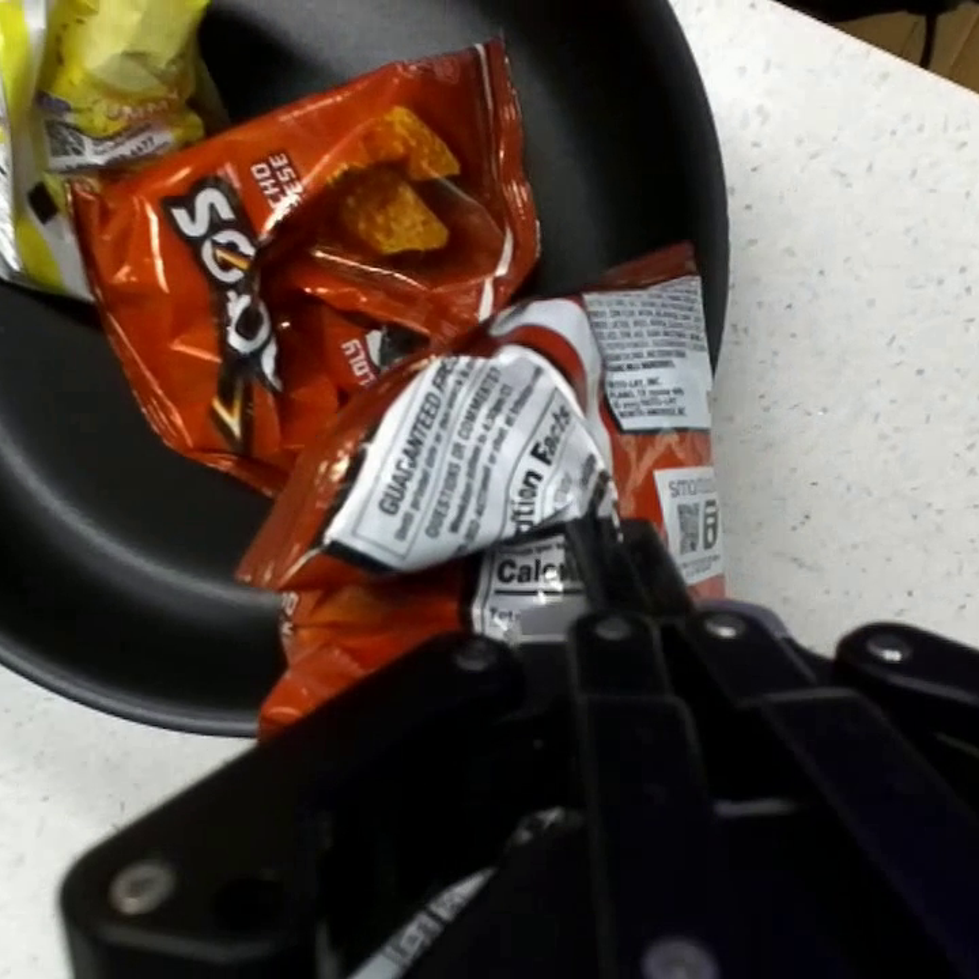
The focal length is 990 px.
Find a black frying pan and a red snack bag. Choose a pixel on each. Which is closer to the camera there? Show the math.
Black frying pan: at (59, 532), depth ≈ 35.0 cm
Red snack bag: at (348, 205), depth ≈ 28.6 cm
Compare the depths: 28.6 < 35.0
Closer: red snack bag
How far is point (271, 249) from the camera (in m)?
0.28
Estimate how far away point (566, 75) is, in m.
0.31
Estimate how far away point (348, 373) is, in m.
0.30
